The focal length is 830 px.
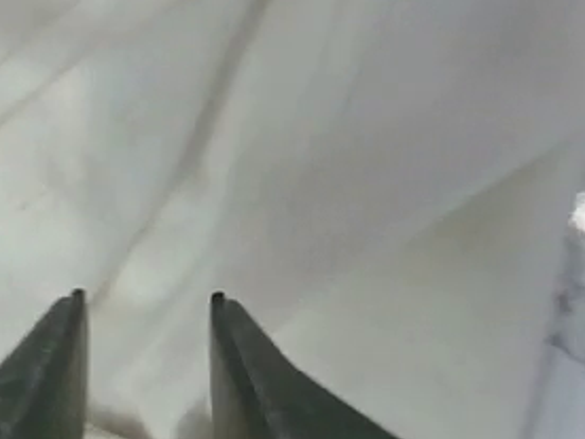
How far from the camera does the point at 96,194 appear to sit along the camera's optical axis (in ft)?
0.600

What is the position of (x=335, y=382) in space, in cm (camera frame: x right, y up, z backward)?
(0.9, -3.7, -19.5)

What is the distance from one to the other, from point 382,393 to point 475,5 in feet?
0.283

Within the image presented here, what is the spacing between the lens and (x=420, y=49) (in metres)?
0.170

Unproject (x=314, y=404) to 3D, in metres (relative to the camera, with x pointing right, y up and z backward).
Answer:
(0.002, -0.021, -0.097)

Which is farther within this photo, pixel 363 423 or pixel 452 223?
pixel 452 223

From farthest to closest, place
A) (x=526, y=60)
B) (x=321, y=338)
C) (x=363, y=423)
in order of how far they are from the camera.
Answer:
(x=321, y=338) → (x=526, y=60) → (x=363, y=423)

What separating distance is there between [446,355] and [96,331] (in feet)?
0.277

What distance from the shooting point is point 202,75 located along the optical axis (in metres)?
0.177

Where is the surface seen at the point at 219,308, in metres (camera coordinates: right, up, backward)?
(-0.012, -0.015, -0.139)

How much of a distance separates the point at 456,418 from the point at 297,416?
0.107m

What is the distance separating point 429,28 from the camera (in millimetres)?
169

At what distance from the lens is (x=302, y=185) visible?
18.3cm

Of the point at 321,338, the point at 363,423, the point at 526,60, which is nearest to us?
the point at 363,423

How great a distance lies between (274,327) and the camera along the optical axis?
0.637 feet

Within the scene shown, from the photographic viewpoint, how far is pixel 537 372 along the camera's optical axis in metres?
0.184

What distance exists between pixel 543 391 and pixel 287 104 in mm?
81

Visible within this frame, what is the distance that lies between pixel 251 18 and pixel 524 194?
6.6 centimetres

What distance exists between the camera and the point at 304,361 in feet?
0.639

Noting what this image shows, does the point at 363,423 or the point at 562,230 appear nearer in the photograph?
the point at 363,423

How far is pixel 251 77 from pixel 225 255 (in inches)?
1.63

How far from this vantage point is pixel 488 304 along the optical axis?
0.182m
